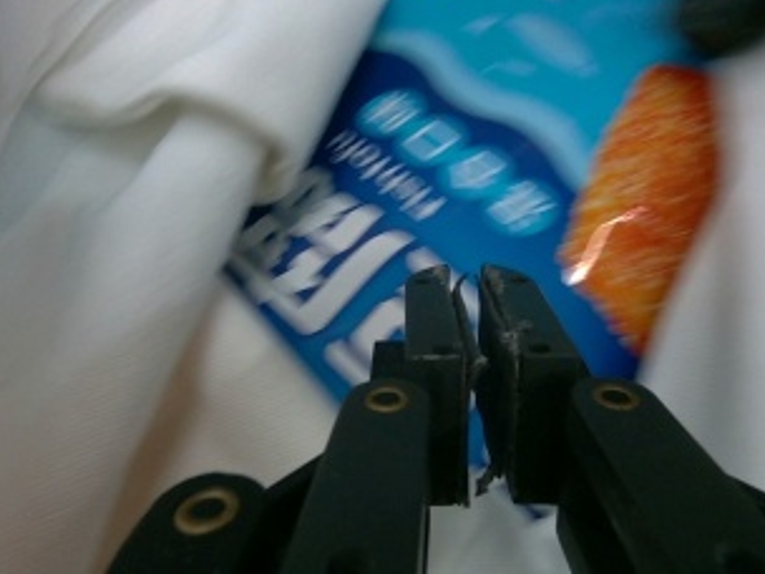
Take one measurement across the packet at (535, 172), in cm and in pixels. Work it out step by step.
Actual size ≈ 11.9 cm
Endpoints: (295, 189), (716, 160)
Apparent size = √((716 − 295)² + (189 − 160)²) = 422 px
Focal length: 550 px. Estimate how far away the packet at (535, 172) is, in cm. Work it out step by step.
Distance = focal length × actual size ÷ apparent size = 550 × 11.9 ÷ 422 = 15.5 cm
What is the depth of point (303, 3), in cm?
14.7
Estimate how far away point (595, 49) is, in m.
0.160
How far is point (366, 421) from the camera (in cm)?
6.6
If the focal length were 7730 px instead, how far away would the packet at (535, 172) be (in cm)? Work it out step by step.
Distance = focal length × actual size ÷ apparent size = 7730 × 11.9 ÷ 422 = 218.0 cm
